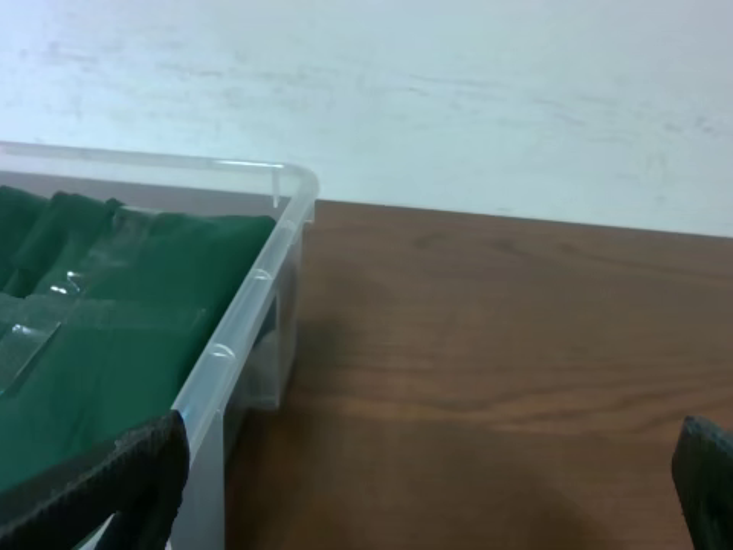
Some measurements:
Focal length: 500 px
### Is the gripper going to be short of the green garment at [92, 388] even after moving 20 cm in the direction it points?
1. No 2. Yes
1.

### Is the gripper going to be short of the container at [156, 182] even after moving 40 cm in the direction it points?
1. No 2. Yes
1.

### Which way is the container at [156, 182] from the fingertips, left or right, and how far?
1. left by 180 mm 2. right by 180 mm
1.

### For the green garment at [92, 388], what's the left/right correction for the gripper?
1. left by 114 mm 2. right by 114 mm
1.

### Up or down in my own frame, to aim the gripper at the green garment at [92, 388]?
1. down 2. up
1.

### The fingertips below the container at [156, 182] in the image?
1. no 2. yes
2.

